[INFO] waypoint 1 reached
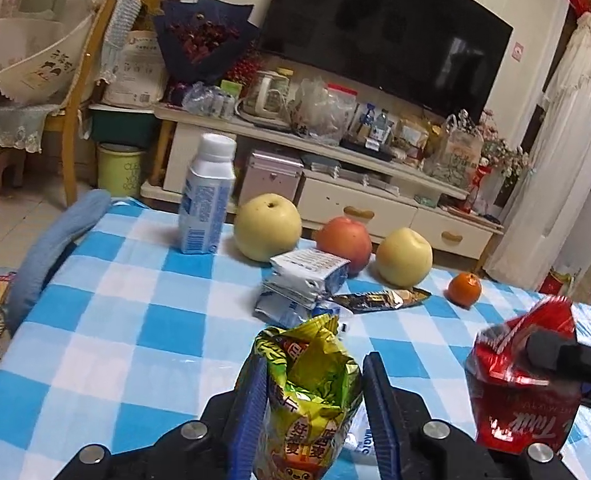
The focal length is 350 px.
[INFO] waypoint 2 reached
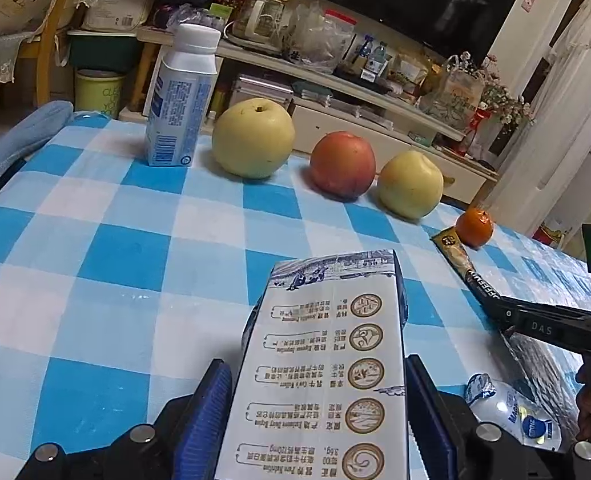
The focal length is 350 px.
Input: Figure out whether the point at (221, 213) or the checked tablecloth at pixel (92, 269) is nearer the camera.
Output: That would be the checked tablecloth at pixel (92, 269).
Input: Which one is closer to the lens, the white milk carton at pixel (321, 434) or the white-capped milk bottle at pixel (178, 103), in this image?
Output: The white milk carton is closest.
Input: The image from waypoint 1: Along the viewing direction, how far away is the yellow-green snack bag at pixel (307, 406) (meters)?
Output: It's about 0.103 meters away.
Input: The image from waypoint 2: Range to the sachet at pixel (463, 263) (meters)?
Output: The sachet at pixel (463, 263) sits about 0.355 meters away.
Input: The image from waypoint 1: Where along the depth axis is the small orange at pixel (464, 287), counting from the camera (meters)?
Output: About 0.467 meters.
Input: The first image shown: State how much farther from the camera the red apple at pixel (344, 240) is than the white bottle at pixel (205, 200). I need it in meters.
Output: Looks like 0.063 meters.
